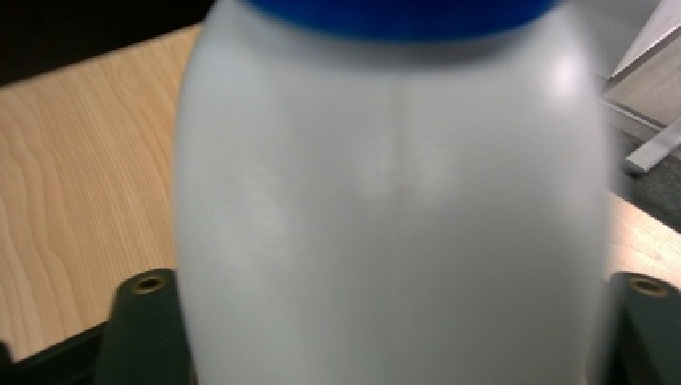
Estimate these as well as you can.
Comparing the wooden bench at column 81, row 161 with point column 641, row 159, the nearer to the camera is the wooden bench at column 81, row 161.
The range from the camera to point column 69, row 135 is 33.6 centimeters.
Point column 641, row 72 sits 128.0 centimeters from the camera.
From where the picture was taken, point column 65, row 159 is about 31.6 centimeters away.
